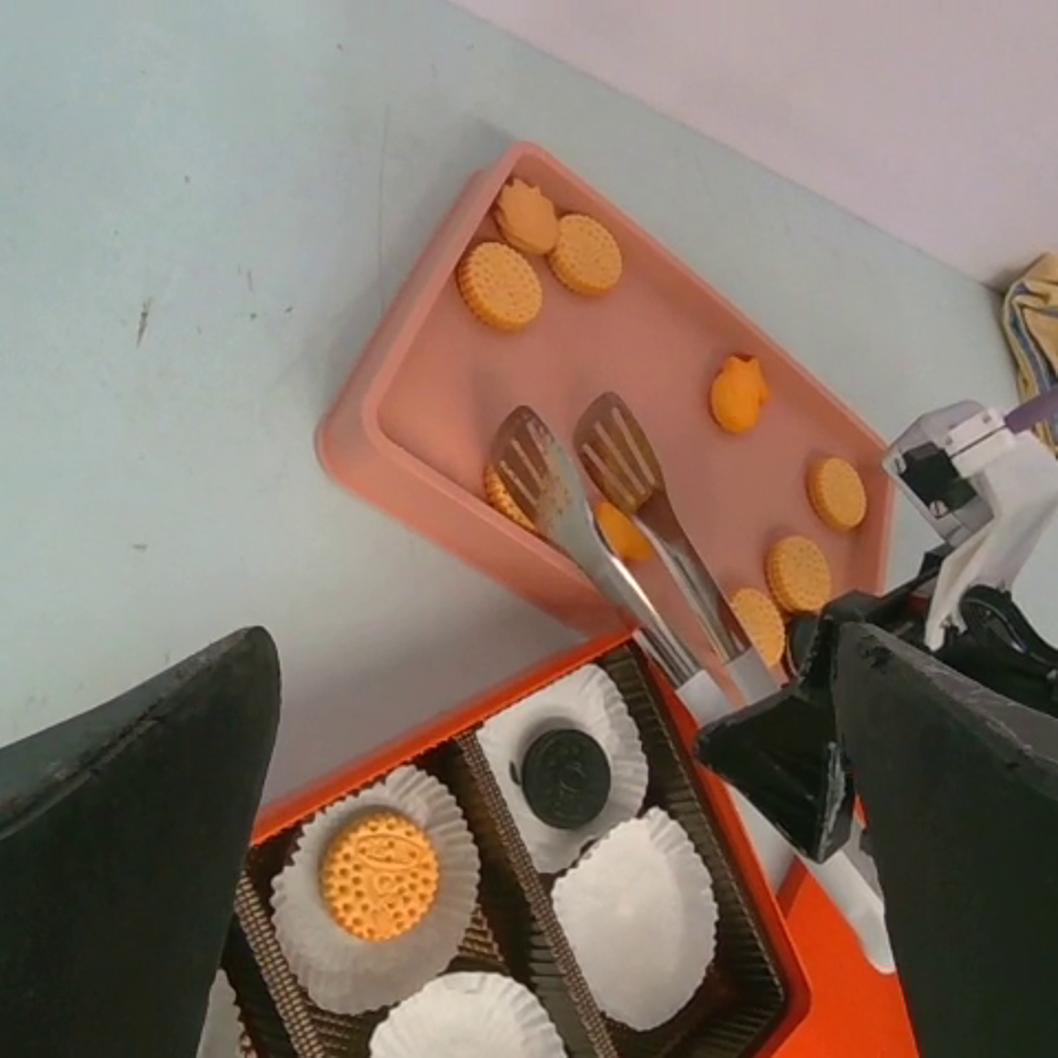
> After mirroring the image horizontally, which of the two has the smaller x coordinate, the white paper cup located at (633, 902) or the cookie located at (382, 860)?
the white paper cup
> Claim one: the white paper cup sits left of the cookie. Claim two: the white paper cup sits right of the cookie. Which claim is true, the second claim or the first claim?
the second claim
